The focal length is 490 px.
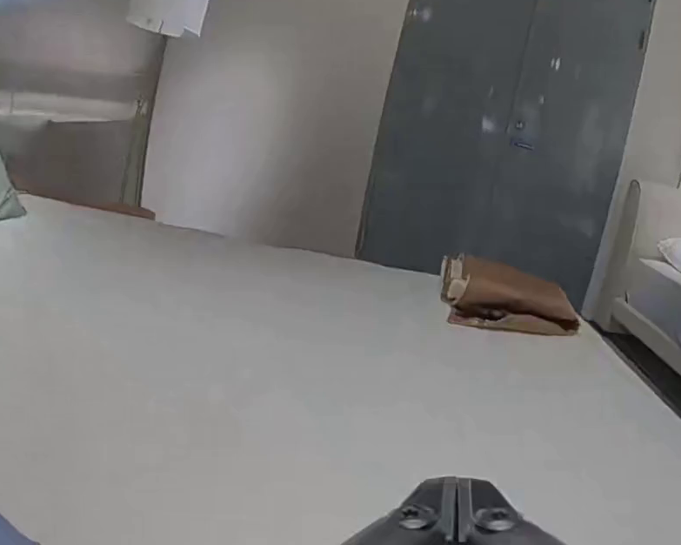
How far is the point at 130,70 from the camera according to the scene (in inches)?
96.86

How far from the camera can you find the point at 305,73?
2.688 metres

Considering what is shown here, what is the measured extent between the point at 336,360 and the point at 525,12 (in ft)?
8.529

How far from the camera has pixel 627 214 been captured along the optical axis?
256.2cm

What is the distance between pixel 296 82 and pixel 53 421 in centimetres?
256.4

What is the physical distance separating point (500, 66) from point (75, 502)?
9.218 feet

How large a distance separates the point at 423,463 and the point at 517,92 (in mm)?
2591

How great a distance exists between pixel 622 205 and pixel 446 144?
1147mm

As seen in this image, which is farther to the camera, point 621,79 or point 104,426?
point 621,79

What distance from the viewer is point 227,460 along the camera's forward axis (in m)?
0.451

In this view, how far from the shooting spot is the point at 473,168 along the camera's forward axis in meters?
2.722

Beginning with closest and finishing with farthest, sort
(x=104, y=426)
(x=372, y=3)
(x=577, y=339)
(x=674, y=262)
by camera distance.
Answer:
1. (x=104, y=426)
2. (x=577, y=339)
3. (x=674, y=262)
4. (x=372, y=3)

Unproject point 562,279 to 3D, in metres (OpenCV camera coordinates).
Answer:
(1.354, 0.042, 2.824)

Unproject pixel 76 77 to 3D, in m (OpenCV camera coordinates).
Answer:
(-1.278, -0.871, 2.037)

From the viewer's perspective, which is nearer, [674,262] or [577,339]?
[577,339]

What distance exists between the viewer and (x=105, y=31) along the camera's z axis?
213.8 cm

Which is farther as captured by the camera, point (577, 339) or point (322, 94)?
point (322, 94)

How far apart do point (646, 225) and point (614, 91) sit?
33.04 inches

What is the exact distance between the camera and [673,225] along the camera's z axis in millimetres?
2398

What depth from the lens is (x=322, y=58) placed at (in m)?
2.661

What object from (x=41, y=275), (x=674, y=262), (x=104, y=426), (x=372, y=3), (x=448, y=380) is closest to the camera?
(x=104, y=426)

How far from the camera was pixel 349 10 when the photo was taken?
2.577m

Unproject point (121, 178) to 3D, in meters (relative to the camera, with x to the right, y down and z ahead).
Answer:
(-1.253, -0.506, 2.639)
